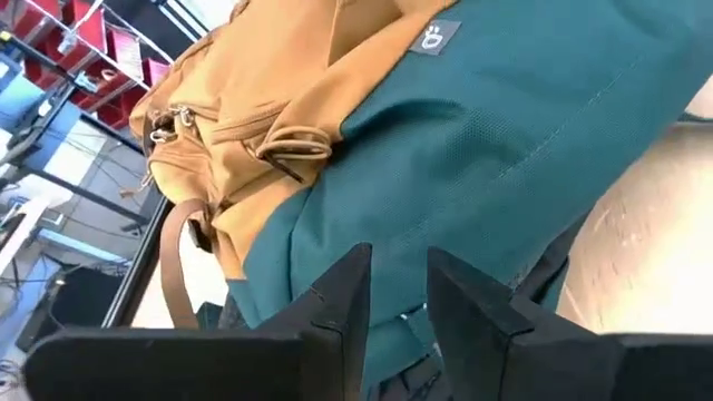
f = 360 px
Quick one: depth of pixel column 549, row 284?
0.6 ft.
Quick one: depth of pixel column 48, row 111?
7.2 ft.
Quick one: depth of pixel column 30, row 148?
6.9 ft.
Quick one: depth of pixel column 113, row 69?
10.3 ft.
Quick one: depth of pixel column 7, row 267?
6.6 ft.
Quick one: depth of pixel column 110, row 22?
10.4 ft.
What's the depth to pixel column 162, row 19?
10.8 ft.
